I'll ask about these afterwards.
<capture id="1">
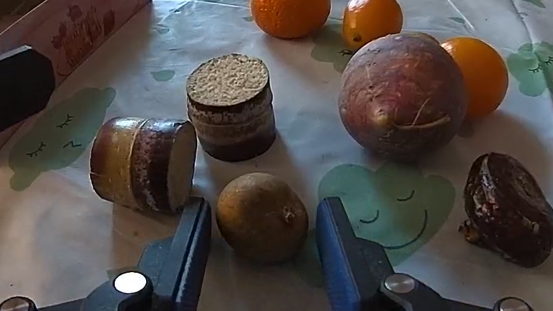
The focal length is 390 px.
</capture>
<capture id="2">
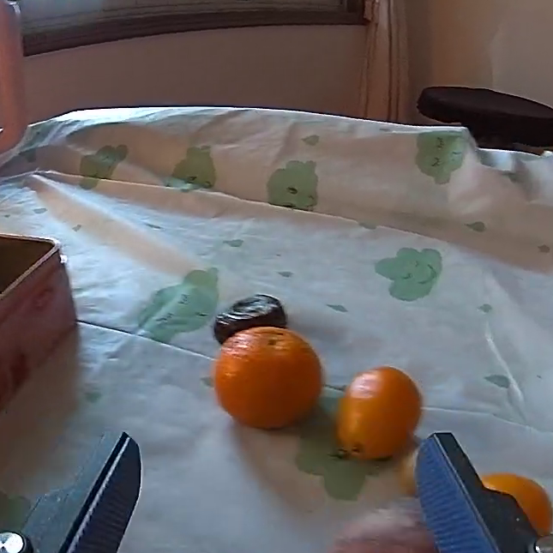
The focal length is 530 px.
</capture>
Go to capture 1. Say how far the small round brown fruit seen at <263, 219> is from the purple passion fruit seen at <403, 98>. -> Around 0.059 m, point to point.
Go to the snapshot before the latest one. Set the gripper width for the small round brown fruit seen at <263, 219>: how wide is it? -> Roughly 0.025 m.
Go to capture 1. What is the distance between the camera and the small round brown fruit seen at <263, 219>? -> The depth is 0.107 m.
